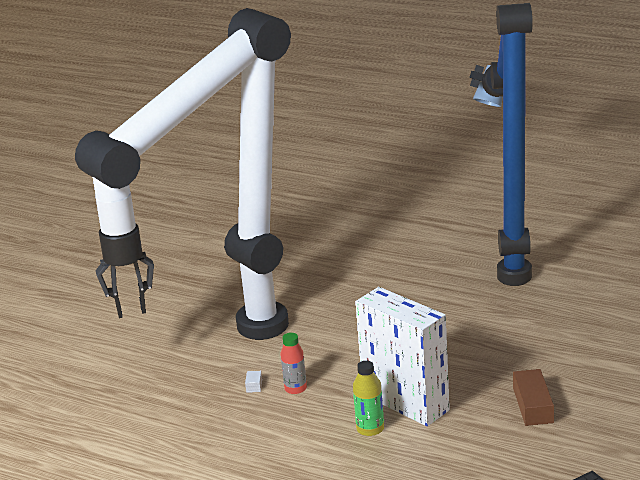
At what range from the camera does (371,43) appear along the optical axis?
14.043ft

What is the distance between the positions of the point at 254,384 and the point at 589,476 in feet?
2.26

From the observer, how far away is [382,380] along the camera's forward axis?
8.381 ft

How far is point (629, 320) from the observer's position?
9.098 ft

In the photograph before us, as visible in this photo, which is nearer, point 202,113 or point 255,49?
point 255,49

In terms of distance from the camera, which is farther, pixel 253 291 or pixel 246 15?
pixel 253 291

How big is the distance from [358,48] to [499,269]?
150.6cm

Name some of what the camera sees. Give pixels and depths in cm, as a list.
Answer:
- block [533,397]: 249.9 cm
- bottle [368,400]: 246.5 cm

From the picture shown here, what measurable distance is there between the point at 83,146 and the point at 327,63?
5.918 feet

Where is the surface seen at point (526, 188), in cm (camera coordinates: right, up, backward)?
(51.1, 12.7, -332.4)

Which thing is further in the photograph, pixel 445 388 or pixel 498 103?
pixel 498 103

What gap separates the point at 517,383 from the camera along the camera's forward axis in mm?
2541

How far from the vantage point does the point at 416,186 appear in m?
3.38

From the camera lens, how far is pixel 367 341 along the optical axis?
8.328 feet

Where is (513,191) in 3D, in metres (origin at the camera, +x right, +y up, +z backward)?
(0.405, 0.102, -2.817)

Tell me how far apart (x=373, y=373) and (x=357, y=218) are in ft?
2.78

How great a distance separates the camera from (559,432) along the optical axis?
246.8cm

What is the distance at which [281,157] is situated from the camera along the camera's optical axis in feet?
11.79
